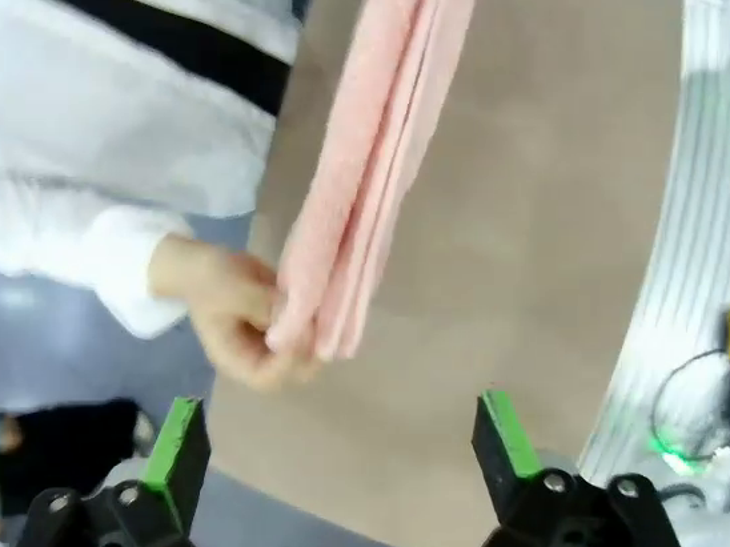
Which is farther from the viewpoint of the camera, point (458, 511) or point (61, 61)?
point (458, 511)

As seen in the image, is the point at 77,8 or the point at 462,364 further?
the point at 462,364

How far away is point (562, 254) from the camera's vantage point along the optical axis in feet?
2.084

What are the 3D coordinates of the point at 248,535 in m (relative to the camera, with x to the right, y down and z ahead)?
(-0.480, 1.106, 1.788)

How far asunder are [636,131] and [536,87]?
15.9 centimetres

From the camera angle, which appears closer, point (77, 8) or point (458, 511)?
point (77, 8)

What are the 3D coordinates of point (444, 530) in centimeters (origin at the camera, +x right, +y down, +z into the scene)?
(12.9, 40.8, 68.9)

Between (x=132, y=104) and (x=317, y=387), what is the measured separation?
0.487m

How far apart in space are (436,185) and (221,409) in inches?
20.06

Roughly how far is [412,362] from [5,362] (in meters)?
2.623

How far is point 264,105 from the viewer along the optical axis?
2.296 feet

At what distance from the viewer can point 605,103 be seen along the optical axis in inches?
23.86

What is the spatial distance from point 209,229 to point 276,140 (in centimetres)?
113.5

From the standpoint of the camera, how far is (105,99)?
45.6 cm

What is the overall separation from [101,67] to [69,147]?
0.096 metres

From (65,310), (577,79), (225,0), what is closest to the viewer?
(225,0)

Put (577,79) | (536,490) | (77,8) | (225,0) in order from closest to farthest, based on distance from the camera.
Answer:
1. (536,490)
2. (77,8)
3. (225,0)
4. (577,79)

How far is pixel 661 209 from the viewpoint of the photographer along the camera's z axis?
1.948 ft

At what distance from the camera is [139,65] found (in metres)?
0.469

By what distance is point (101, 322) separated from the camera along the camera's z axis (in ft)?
6.389

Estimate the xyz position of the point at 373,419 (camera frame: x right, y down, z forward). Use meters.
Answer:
(0.014, 0.223, 0.714)

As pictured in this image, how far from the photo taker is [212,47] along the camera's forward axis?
0.564 metres

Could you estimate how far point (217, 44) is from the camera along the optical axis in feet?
1.877
